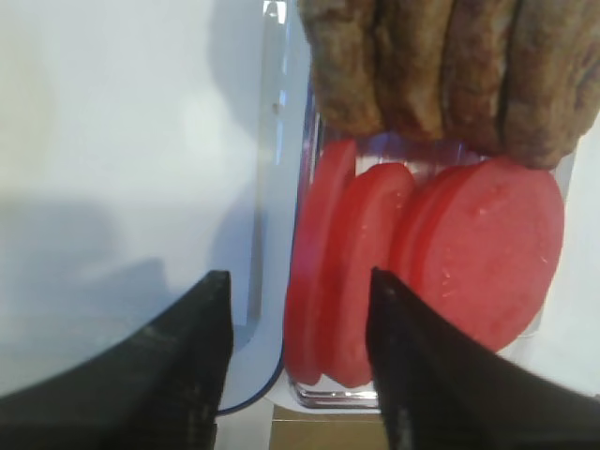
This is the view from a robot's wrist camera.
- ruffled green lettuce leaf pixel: ruffled green lettuce leaf not found
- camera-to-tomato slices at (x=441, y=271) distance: 17 cm
